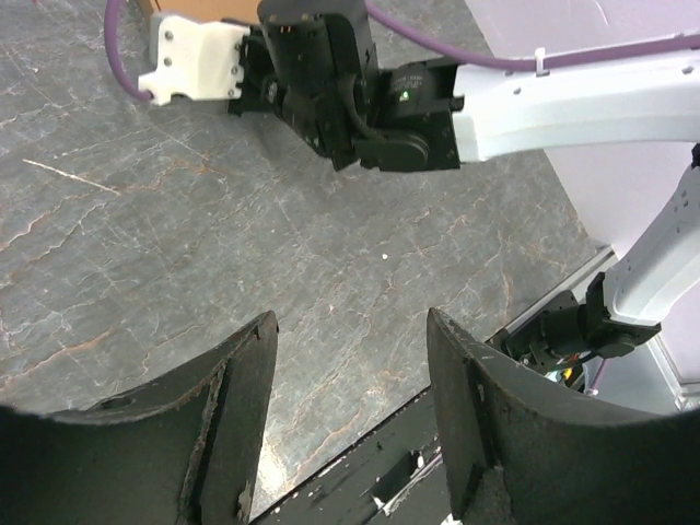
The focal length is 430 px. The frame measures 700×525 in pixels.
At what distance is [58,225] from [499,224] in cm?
53.7

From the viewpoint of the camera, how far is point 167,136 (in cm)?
39.9

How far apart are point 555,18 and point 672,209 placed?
1.694 ft

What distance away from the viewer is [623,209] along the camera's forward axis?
75.0 centimetres

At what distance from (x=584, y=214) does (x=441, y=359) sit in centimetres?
79.2

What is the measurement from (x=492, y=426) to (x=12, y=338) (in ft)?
1.114

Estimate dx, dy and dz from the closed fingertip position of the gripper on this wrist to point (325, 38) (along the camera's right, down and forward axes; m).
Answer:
(-0.018, -0.164, 0.126)

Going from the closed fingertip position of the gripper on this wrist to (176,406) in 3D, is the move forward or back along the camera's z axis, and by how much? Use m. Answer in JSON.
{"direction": "back", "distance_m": 0.080}

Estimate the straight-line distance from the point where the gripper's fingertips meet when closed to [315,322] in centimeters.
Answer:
27.7

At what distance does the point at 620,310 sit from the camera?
0.465 m

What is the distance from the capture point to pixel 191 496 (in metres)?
0.072

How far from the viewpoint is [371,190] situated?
0.516 metres

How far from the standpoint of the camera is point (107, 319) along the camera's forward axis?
1.070ft

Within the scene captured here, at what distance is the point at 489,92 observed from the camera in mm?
289

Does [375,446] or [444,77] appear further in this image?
[375,446]

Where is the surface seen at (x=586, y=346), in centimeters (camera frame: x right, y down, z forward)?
(29.0, 10.4, 53.7)

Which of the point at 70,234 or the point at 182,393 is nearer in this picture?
the point at 182,393

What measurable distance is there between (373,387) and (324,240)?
6.32 inches

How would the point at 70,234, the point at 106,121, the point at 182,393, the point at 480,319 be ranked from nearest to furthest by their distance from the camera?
the point at 182,393
the point at 70,234
the point at 106,121
the point at 480,319

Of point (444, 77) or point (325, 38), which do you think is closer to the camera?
point (325, 38)

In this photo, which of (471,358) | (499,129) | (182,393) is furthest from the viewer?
(499,129)

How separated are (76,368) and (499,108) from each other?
0.349m

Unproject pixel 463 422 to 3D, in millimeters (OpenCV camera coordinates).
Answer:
(25, 37, 99)

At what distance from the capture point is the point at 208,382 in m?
0.084

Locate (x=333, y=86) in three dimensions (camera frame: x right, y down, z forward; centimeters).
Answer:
(-1.7, -12.5, 30.2)

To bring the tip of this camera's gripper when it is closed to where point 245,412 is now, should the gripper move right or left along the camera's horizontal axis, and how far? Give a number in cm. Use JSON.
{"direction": "left", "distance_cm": 2.5}

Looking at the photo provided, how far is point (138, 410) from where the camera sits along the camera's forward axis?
64mm
